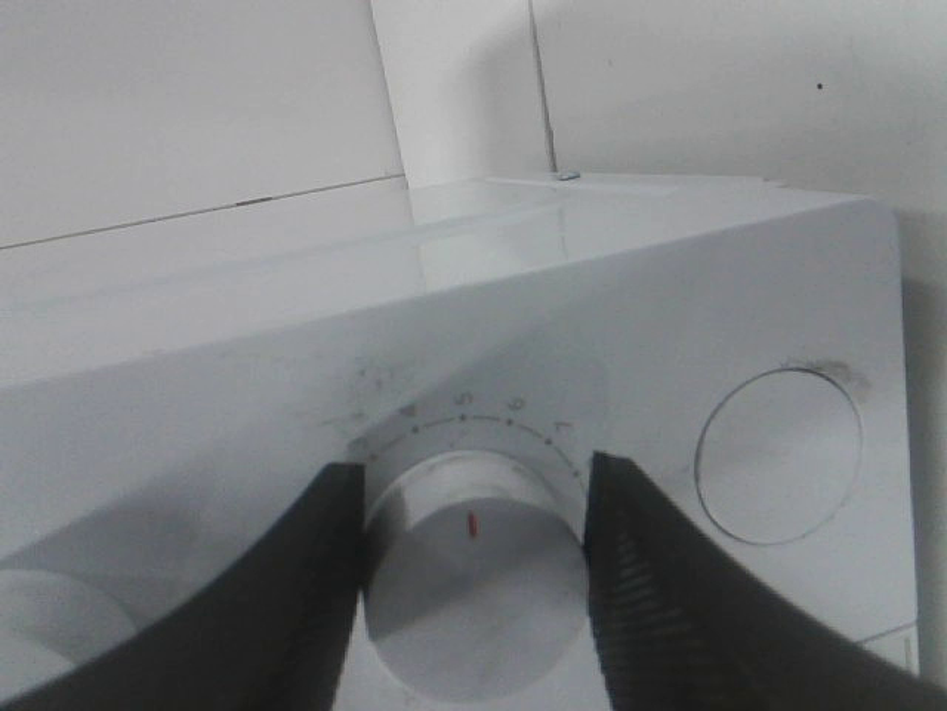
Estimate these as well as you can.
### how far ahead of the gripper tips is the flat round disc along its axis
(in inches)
0.8

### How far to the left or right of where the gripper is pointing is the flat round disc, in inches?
2.3 right

